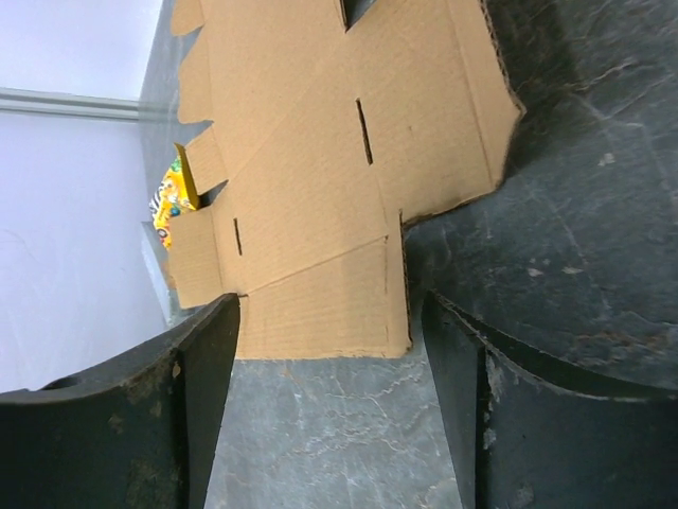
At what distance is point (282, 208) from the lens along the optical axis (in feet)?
0.829

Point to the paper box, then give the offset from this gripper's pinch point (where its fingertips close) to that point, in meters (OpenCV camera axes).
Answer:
[318, 159], offset (-0.007, -0.067, 0.063)

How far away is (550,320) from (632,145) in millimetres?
49

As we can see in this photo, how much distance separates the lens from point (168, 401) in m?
0.084

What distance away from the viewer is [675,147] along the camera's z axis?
0.088m

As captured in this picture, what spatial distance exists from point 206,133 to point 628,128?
0.308 m

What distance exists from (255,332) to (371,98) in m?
0.180

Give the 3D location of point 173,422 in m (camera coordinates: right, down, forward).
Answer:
(-0.034, 0.035, 0.086)

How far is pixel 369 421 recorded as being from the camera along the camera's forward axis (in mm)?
194

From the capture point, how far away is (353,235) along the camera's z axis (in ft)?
0.627

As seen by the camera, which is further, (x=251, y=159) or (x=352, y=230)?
(x=251, y=159)

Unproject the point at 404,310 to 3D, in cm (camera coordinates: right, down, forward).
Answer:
(2.5, 2.1, 15.6)

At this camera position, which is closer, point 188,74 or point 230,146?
point 230,146

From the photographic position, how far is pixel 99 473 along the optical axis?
61 millimetres

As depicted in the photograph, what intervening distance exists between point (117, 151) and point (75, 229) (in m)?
0.159

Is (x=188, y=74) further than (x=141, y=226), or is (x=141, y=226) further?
(x=141, y=226)

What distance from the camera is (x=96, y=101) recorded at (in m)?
0.717

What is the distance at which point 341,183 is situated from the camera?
0.196 m
